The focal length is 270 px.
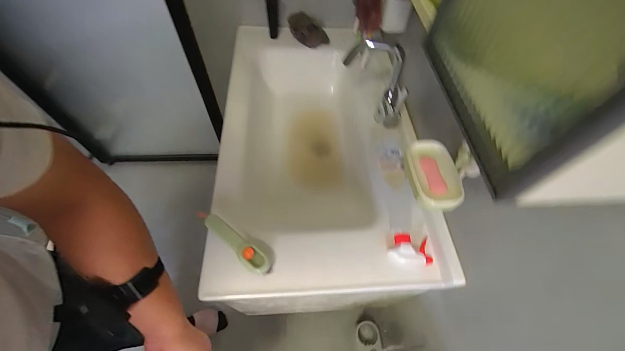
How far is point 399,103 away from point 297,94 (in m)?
0.452

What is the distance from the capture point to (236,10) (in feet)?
2.886

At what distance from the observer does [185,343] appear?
0.429 m

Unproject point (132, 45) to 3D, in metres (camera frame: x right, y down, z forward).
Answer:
(-0.745, -0.540, 1.104)

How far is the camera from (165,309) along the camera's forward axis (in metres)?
0.428

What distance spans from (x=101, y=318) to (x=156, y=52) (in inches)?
43.10

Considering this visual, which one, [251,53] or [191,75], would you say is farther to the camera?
[191,75]

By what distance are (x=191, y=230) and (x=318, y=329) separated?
34.21 inches

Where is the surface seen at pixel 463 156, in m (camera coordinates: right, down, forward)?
(0.270, -0.035, 0.478)

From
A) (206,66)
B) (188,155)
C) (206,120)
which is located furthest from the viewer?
(188,155)

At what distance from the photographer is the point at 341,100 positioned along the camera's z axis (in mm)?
931

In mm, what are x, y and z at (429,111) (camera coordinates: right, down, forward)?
(298, -164, 678)

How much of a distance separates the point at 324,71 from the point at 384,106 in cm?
31.2

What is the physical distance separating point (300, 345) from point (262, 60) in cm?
134.5

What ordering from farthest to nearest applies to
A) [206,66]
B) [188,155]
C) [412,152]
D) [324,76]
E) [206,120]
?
1. [188,155]
2. [206,120]
3. [206,66]
4. [324,76]
5. [412,152]

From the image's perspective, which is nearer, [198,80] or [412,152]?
[412,152]

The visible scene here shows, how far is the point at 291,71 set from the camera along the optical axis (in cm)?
96.9

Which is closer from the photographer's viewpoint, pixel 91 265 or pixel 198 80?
pixel 91 265

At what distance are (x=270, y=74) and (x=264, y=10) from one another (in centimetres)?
20.4

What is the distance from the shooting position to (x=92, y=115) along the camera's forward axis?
4.546ft

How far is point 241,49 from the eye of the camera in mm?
1003

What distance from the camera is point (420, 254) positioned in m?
0.539

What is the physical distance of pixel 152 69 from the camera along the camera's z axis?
118.2 cm
